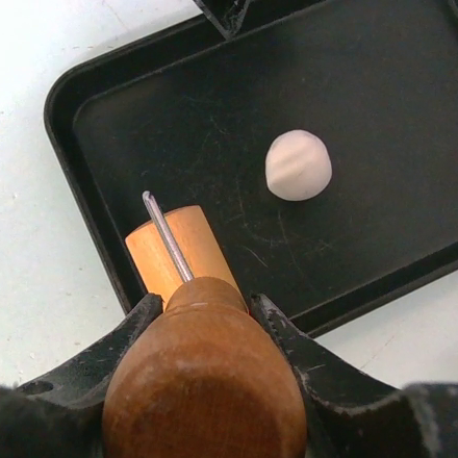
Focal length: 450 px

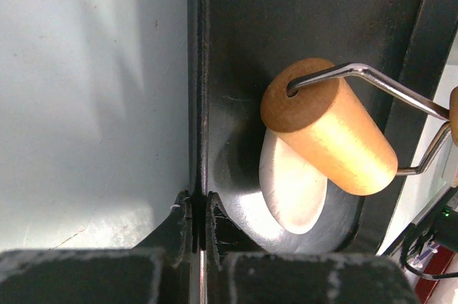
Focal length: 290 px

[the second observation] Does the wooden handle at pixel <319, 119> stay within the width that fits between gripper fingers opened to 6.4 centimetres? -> yes
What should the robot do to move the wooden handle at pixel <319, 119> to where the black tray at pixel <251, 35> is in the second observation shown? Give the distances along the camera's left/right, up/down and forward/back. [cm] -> left by 2.7 centimetres / up by 4.1 centimetres / forward by 1.2 centimetres
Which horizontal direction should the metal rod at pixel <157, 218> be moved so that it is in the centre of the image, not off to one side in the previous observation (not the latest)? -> right
